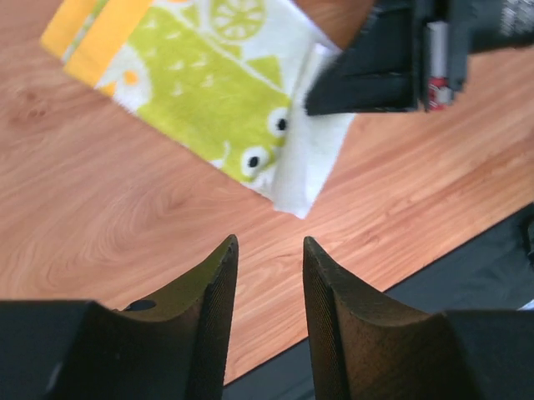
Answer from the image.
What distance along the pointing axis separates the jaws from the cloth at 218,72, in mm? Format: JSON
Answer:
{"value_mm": 131}
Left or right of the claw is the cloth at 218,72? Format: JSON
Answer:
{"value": "left"}
